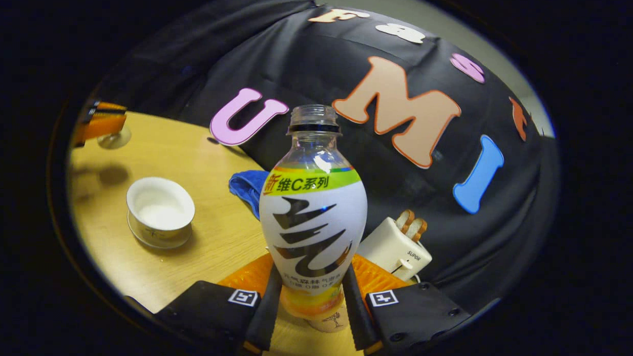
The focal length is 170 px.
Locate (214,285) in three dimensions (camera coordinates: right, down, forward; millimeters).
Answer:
(-58, 69, 60)

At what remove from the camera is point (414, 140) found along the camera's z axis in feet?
1.687

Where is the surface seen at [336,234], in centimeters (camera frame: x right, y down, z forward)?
(0.9, 3.0, 7.1)

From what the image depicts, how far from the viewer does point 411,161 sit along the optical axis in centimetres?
52.1

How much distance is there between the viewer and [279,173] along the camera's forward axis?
7.8 cm

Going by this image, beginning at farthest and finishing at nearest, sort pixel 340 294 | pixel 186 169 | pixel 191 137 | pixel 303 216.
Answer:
pixel 191 137, pixel 186 169, pixel 340 294, pixel 303 216

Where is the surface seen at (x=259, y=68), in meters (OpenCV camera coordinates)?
(-0.268, -0.593, 0.586)

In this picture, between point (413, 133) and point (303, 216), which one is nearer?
point (303, 216)

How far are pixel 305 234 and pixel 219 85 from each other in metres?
0.940

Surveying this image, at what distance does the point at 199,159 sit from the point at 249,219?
0.849 feet

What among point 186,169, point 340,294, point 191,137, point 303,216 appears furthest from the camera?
point 191,137

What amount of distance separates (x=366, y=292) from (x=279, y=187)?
85 mm

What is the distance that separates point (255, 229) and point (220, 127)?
566 mm

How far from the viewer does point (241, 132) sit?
1.965 feet

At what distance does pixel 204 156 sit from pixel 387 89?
2.288ft

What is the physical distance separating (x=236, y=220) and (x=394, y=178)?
0.519 meters

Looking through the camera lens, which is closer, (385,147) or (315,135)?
(315,135)

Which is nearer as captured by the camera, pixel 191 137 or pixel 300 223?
pixel 300 223

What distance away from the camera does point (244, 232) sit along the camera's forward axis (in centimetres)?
25.4

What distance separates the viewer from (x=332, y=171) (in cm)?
7.7

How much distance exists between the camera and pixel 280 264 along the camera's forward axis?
8.2 cm

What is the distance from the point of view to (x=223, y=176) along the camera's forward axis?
14.87 inches

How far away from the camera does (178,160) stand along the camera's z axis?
0.295 m
